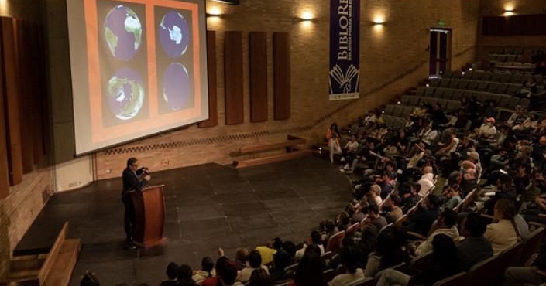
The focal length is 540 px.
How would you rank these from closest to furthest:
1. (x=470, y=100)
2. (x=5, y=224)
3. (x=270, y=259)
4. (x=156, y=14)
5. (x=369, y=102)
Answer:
(x=270, y=259)
(x=5, y=224)
(x=156, y=14)
(x=470, y=100)
(x=369, y=102)

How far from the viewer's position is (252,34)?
44.3 feet

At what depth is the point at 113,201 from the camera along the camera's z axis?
10.2 meters

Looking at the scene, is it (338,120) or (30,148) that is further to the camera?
(338,120)

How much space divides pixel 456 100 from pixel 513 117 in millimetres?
3470

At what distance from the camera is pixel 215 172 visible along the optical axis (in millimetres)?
12415

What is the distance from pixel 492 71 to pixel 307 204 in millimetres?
10693

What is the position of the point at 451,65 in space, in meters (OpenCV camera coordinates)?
(6.27, -2.73, 18.50)

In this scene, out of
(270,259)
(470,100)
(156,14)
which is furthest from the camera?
(470,100)

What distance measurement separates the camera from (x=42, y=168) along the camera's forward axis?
10.0 m

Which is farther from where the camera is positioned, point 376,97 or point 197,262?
point 376,97

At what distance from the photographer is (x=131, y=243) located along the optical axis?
26.0 feet

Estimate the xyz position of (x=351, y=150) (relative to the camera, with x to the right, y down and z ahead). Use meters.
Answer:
(1.89, 0.18, 12.83)

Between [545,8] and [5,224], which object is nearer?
[5,224]

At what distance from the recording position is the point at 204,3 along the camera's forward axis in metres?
10.9

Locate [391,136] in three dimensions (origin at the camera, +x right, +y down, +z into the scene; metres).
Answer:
(2.76, -0.15, 12.44)

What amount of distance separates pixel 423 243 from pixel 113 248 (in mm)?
4566

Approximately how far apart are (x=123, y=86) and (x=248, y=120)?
5.52 meters

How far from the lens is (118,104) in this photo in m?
8.58

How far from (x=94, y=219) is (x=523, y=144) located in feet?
23.7

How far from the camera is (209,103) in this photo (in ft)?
42.7

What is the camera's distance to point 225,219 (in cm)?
898

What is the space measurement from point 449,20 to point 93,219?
13.7 meters
